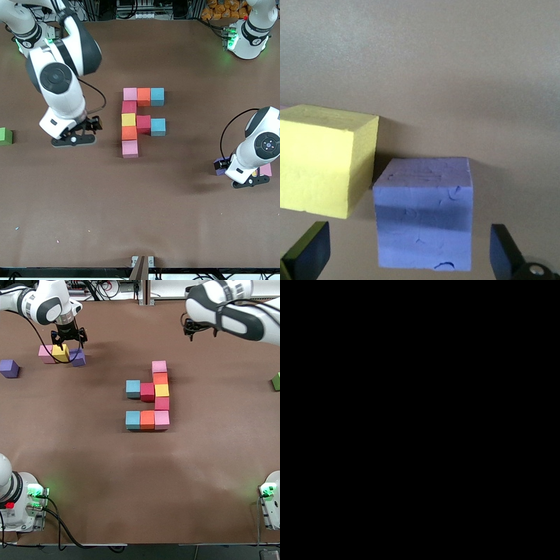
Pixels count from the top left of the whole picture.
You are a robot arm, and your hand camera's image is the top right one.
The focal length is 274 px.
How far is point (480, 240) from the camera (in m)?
0.238
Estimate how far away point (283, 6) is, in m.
0.205
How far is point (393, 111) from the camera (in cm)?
21.8
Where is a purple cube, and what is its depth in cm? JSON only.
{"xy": [424, 212], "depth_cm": 17.2}
